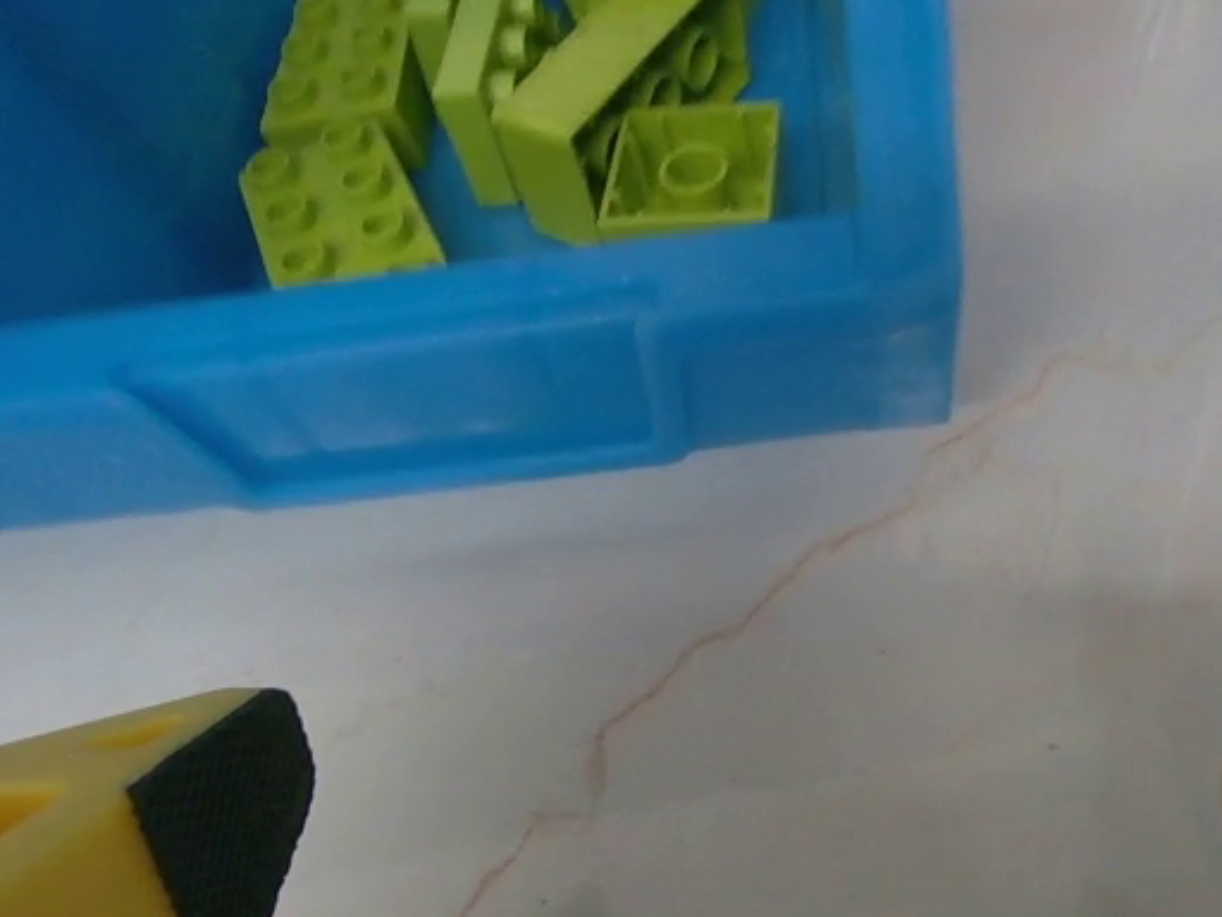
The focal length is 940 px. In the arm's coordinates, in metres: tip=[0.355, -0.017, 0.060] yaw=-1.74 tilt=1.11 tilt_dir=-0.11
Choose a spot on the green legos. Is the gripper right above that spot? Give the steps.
Green legos: pixel (583, 51)
Going straight down, the gripper lands at: (795, 846)
Offset right in the image: about -0.037 m
Offset up in the image: about 0.141 m
Image right, in the arm's axes = (cos(yaw), sin(yaw)) = (cos(-1.74), sin(-1.74)) = (-0.168, -0.986)
Image up, in the arm's axes = (-sin(yaw), cos(yaw)) = (0.986, -0.168)
Move = offset right * image right + offset up * image up = -0.037 * (-0.168, -0.986) + 0.141 * (0.986, -0.168) = (0.145, 0.013) m
New position = tip + move = (0.355, -0.017) + (0.145, 0.013) = (0.500, -0.004) m
Distance to move = sqrt(0.145^2 + 0.013^2) = 0.146 m
Lined up (within 0.02 m)? 0.146 >= 0.02, so no
